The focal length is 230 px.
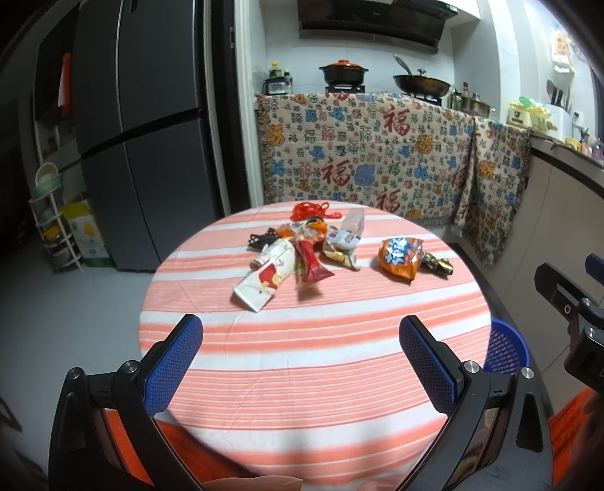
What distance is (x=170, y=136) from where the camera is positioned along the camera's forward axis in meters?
0.778

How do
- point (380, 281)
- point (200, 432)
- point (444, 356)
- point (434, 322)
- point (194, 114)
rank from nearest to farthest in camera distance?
point (444, 356), point (200, 432), point (434, 322), point (380, 281), point (194, 114)

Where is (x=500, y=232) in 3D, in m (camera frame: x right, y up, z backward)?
(0.843, 0.073, -0.713)

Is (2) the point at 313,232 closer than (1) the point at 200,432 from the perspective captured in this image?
No

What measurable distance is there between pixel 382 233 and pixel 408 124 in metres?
0.567

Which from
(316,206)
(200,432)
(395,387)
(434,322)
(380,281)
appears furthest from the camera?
(316,206)

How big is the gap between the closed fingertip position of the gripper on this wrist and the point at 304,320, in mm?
197

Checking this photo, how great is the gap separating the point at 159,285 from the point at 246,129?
2.075ft

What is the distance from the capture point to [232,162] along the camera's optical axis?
83.0 centimetres

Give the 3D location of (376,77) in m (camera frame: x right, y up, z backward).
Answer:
(0.468, 1.043, -1.083)

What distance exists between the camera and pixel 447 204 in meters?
0.931

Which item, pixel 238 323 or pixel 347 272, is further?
pixel 347 272

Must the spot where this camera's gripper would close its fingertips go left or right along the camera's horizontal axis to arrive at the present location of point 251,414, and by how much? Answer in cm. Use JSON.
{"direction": "left", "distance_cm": 5.2}

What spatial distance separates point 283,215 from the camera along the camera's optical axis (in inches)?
23.30

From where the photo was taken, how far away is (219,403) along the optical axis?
21.5 cm

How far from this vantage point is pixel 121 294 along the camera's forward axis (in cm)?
113.5

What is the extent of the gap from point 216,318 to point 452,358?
31.5 centimetres

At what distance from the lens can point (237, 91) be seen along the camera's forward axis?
0.696m

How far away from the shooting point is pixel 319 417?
0.672 feet

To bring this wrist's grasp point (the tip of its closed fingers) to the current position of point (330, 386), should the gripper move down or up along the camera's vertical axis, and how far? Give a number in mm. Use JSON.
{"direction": "down", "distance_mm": 123}

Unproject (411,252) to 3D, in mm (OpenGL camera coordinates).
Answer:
(196, -6, -377)

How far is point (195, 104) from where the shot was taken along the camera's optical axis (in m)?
0.703

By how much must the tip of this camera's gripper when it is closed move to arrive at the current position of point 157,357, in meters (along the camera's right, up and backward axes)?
(-0.051, -0.005, 0.063)

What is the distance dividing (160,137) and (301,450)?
3.539ft

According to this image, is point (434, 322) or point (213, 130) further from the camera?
point (213, 130)

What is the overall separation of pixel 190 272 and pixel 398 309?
14.42 inches

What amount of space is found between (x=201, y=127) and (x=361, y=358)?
91.4 cm
